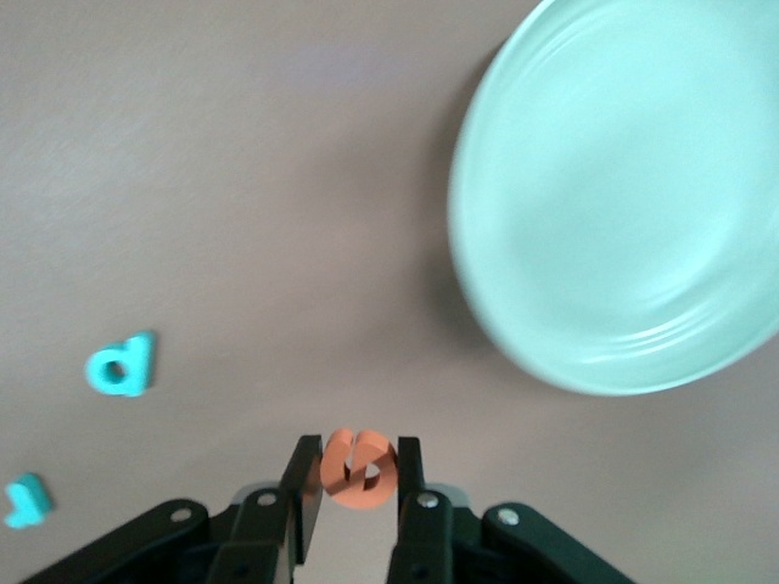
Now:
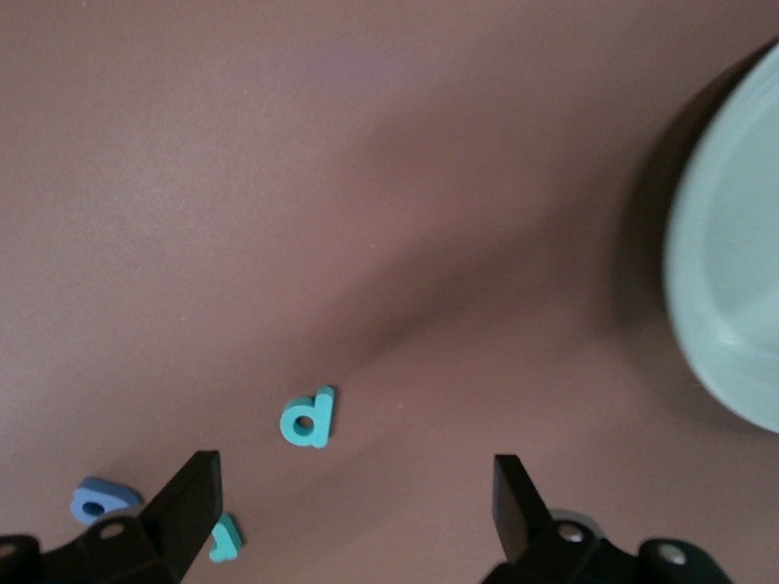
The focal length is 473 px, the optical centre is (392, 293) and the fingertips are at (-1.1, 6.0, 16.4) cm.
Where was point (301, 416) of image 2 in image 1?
[112, 361]
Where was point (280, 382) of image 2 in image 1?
[92, 324]
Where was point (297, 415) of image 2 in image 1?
[108, 360]
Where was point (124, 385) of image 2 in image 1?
out of view
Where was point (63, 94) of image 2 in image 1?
out of view
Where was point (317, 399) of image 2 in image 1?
[131, 343]
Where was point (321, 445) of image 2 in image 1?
[135, 395]
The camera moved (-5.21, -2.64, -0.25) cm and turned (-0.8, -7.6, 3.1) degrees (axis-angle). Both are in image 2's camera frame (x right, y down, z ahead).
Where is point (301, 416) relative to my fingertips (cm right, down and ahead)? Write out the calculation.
Same point in image 1: (112, 361)
Lens distortion: small
Corrected for the turn = (112, 361) rotated by (0.8, 7.6, -3.1) degrees = (195, 363)
Shift in x = 195 - 301 = -106 px
Pixels from centre = 195 - 392 = -197 px
Depth = (focal length * move right - pixels from centre * move ahead) / shift = (473 * (-5.21) - (-197) * (-0.25)) / (-106) = (-2464.33 - 49.25) / (-106) = -2513.58 / (-106) = 23.7 cm
Right of the camera = (x - centre x) * depth / focal length = (301 - 392) * 23.7 / 473 = -4.6 cm
Down from the camera = (y - centre y) * depth / focal length = (416 - 293) * 23.7 / 473 = 6.2 cm
Offset = (right, down, depth) - fingertips = (-4.6, 6.2, 23.7) - (-1.1, 6.0, 16.4) = (-3.5, 0.2, 7.3) cm
Is that point where the fingertips would close? no
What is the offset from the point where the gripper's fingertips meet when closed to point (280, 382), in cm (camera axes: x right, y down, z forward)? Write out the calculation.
Same point in image 1: (92, 324)
Lens distortion: small
Corrected for the turn = (92, 324) rotated by (0.8, 7.6, -3.1) degrees = (176, 329)
Shift in x = 176 - 280 = -104 px
Pixels from centre = 176 - 392 = -216 px
Depth = (focal length * move right - pixels from centre * move ahead) / shift = (473 * (-5.21) - (-216) * (-0.25)) / (-104) = (-2464.33 - 54) / (-104) = -2518.33 / (-104) = 24.2 cm
Right of the camera = (x - centre x) * depth / focal length = (280 - 392) * 24.2 / 473 = -5.7 cm
Down from the camera = (y - centre y) * depth / focal length = (382 - 293) * 24.2 / 473 = 4.6 cm
Offset = (right, down, depth) - fingertips = (-5.7, 4.6, 24.2) - (-1.1, 6.0, 16.4) = (-4.6, -1.4, 7.8) cm
Is that point where the fingertips would close? no
